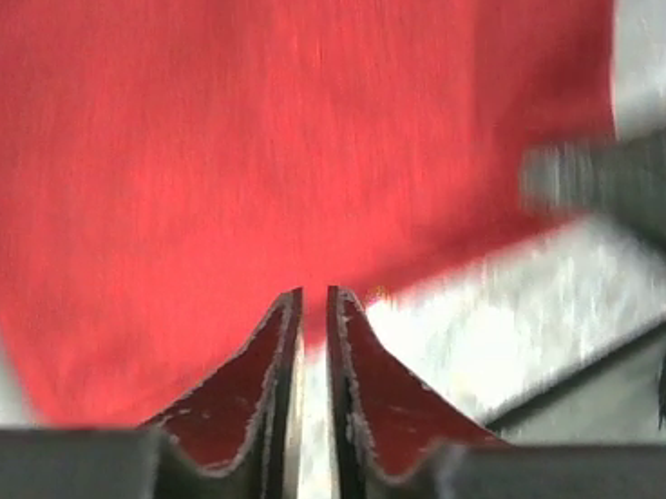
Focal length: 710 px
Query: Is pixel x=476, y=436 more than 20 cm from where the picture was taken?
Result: no
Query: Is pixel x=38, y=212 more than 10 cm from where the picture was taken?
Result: yes
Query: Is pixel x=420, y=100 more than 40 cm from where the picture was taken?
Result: no
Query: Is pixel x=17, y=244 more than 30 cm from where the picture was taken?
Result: no
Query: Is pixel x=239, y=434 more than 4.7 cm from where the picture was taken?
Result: yes
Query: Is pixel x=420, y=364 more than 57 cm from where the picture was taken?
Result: no
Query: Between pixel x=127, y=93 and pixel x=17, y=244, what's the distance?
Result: 5.3 cm
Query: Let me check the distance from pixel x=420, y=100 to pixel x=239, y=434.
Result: 19.9 cm
